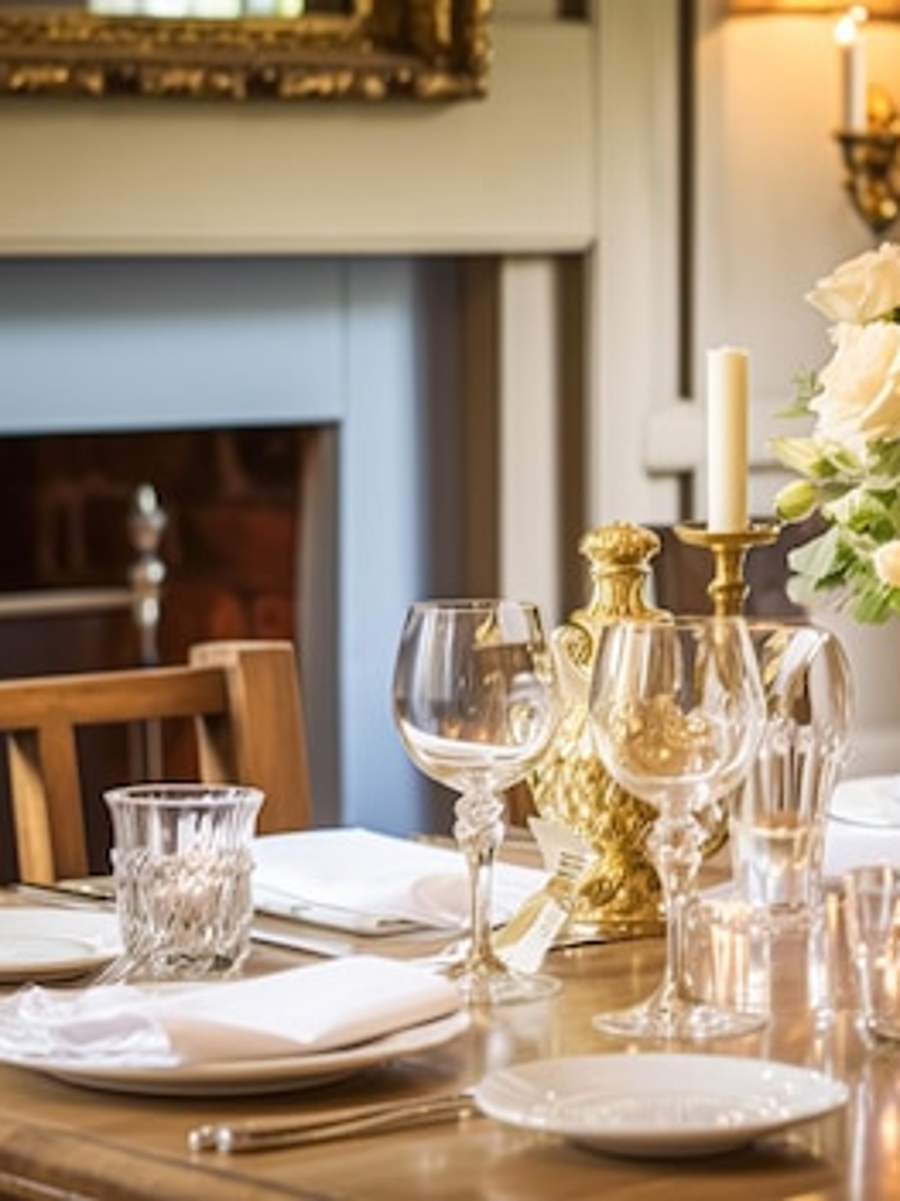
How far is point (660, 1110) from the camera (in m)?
1.63
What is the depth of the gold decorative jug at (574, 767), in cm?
218.0
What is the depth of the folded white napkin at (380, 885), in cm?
231.4
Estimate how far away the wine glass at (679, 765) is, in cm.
192.3
